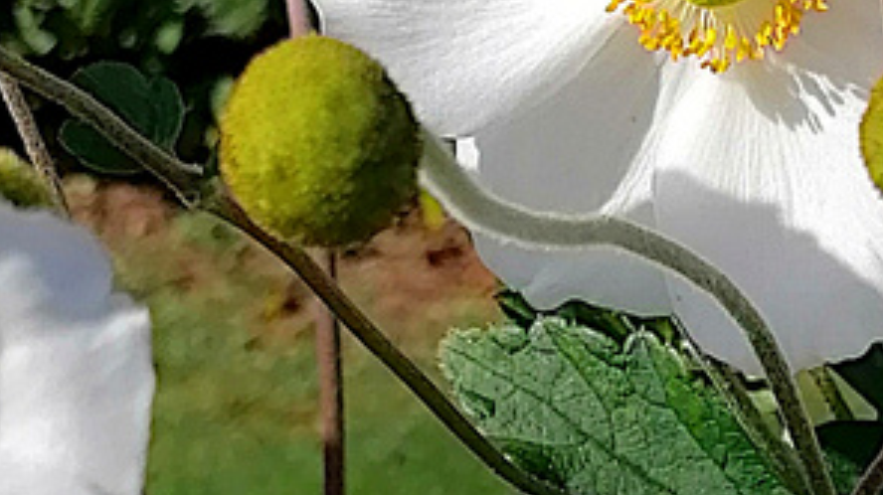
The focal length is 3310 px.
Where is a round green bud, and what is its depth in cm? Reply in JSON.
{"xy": [320, 144], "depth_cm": 16.9}
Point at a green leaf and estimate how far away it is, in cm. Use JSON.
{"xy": [639, 472], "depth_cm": 22.3}
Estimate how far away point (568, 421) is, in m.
0.223
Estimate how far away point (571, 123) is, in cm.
23.0
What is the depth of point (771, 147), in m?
0.225
